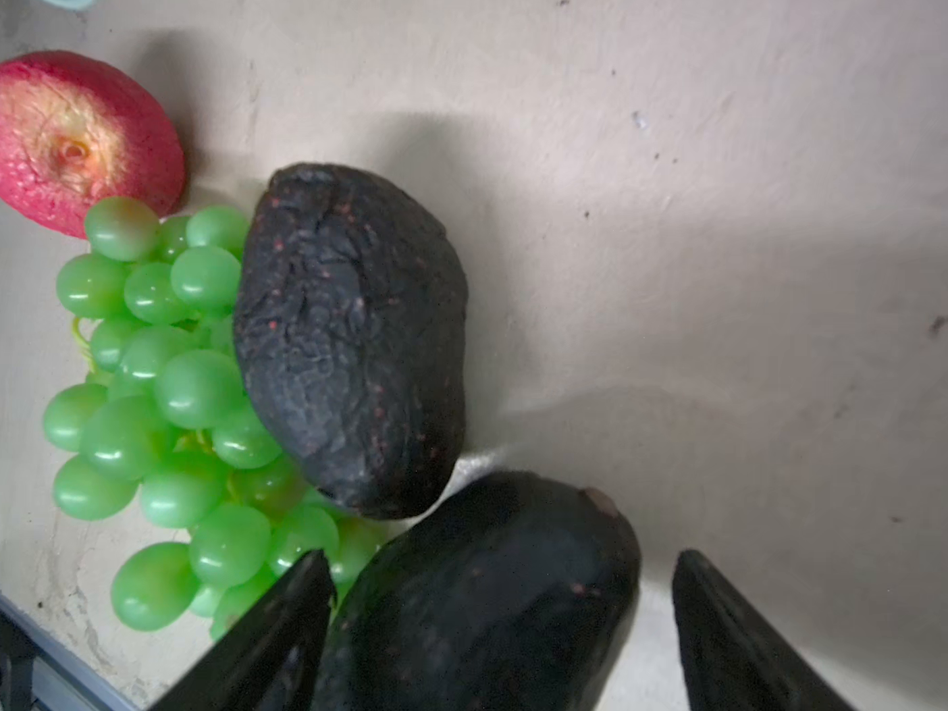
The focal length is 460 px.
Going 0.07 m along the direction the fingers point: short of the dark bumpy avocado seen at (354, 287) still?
No.
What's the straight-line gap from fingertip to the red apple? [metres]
Approx. 0.175 m.
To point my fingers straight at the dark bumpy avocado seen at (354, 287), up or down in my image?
Up.
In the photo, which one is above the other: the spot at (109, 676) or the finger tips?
The finger tips.
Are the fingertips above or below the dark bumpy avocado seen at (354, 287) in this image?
Below.
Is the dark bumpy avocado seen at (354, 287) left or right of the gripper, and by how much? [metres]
Left: 0.030 m.
